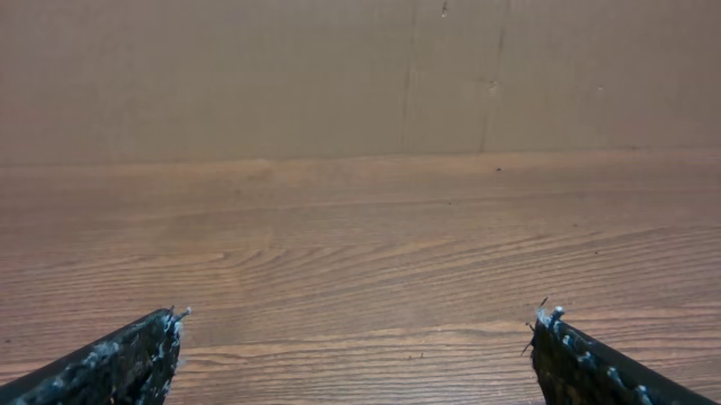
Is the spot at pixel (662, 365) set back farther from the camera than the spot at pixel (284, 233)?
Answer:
no
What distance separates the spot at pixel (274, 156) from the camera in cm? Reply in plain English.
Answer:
That's 61.4 cm.
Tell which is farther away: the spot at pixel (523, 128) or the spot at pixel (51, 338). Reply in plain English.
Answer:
The spot at pixel (523, 128) lies farther out.
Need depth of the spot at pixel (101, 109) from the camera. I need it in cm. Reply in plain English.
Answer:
Around 54.2 cm.
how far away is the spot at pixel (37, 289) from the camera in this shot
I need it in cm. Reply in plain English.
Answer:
Roughly 34.3 cm.
